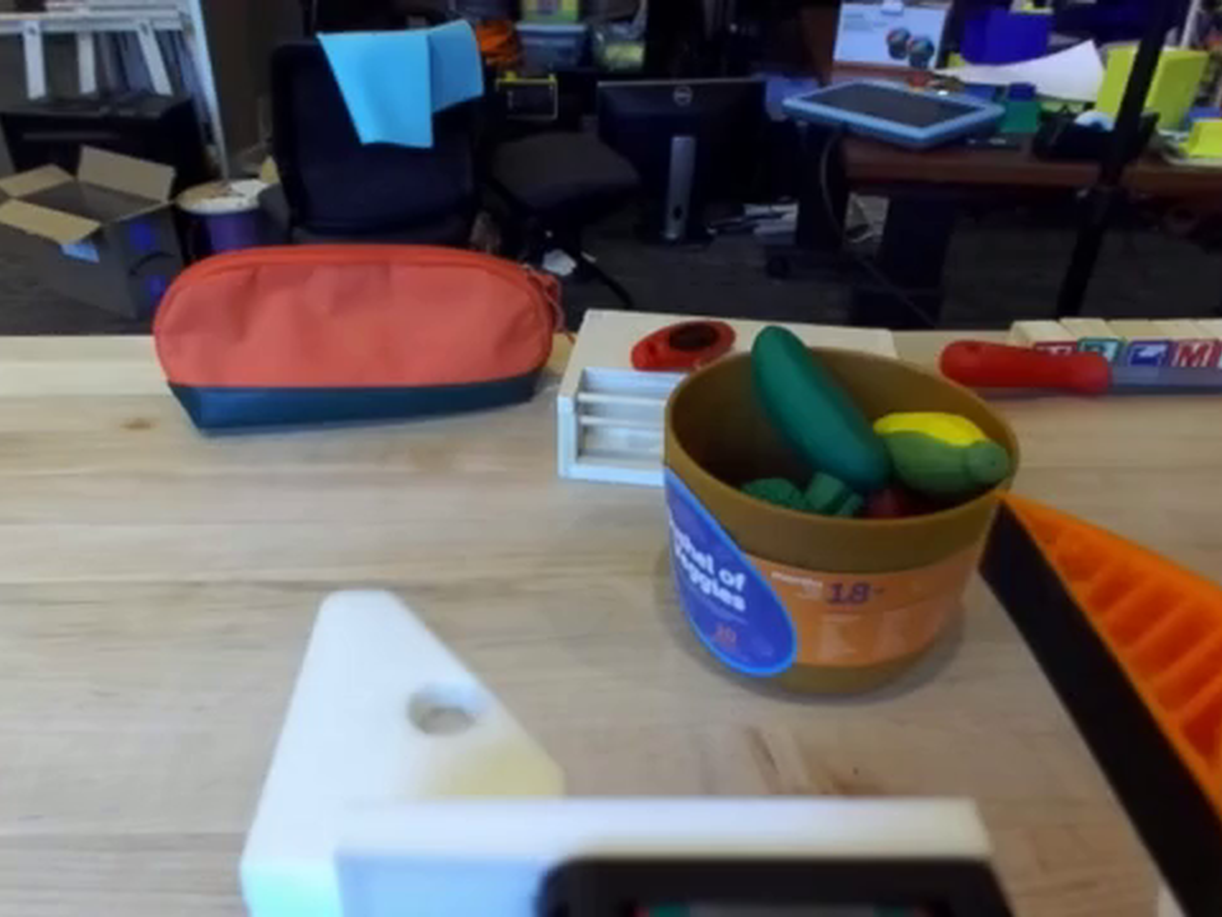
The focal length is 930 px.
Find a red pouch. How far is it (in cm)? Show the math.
Position in the image: (352, 327)
Edge pixels: (156, 346), (560, 314)
Apparent size = √((560 - 156)² + (346 - 314)²) = 405 px
Actual size ≈ 23.9 cm
Depth = focal length · actual size / apparent size = 930 · 23.9 / 405 = 54.9 cm
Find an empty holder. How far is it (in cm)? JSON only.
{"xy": [609, 429], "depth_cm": 51.5}
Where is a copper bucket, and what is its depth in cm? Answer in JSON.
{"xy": [836, 546], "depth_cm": 32.8}
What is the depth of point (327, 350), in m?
0.548
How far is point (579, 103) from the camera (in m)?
3.165
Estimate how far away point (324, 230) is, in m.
2.082
